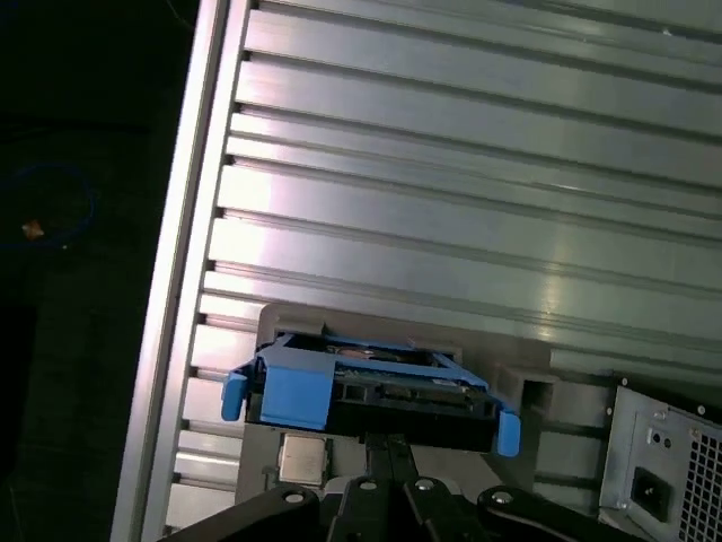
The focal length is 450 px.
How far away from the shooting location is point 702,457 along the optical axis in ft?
0.873

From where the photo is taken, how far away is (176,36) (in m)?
1.081

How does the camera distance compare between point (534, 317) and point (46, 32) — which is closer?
point (534, 317)

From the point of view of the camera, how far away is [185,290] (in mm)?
327

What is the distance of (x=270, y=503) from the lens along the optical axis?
103 mm

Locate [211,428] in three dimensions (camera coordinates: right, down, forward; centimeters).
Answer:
(-11.1, 11.3, 32.8)

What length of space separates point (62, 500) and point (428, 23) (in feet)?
4.242

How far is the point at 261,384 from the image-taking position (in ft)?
0.584

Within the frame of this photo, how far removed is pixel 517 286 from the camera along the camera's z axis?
33.6cm

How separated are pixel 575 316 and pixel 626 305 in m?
0.041

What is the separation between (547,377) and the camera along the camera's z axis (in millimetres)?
292

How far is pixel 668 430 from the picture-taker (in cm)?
29.3

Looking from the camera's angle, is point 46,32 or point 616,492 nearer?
point 616,492

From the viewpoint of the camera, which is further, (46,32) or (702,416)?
(46,32)

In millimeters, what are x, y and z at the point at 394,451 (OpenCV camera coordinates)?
(11, 57, 145)

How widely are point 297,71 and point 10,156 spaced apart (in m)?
1.106

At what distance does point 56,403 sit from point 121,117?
712 millimetres
